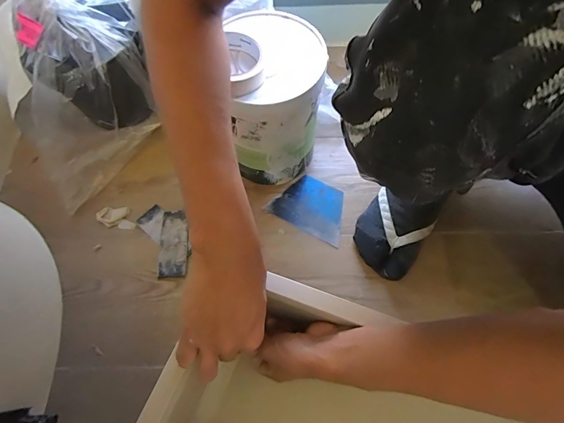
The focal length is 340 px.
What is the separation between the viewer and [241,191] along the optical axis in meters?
0.300

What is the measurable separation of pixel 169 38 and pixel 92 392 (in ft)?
1.527

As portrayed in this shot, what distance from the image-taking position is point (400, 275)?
526mm

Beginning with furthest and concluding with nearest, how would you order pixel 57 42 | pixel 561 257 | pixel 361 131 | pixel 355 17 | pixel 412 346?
pixel 355 17 → pixel 561 257 → pixel 57 42 → pixel 412 346 → pixel 361 131

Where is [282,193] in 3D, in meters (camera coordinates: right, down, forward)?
(0.001, -0.033, 0.615)

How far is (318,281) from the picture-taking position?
55.5cm

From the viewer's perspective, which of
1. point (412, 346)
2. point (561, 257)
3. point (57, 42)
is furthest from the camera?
point (561, 257)

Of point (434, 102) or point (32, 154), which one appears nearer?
point (434, 102)

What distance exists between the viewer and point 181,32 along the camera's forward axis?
30.0cm

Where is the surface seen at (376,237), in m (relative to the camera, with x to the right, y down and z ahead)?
(0.150, 0.042, 0.538)

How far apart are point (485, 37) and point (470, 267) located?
48.9cm

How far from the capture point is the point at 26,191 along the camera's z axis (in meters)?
0.620

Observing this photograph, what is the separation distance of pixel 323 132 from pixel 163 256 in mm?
384

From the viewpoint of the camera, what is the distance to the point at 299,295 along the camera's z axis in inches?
15.59

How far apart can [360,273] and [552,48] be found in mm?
451

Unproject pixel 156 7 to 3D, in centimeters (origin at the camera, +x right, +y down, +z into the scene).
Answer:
(-10.9, -17.8, 29.6)

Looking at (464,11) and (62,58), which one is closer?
(464,11)

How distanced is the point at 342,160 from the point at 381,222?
0.168m

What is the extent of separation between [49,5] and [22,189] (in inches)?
12.80

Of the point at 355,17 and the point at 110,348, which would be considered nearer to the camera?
the point at 110,348

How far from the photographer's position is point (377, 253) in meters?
0.537

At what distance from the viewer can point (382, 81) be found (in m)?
0.179

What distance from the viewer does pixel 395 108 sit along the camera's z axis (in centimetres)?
17.8
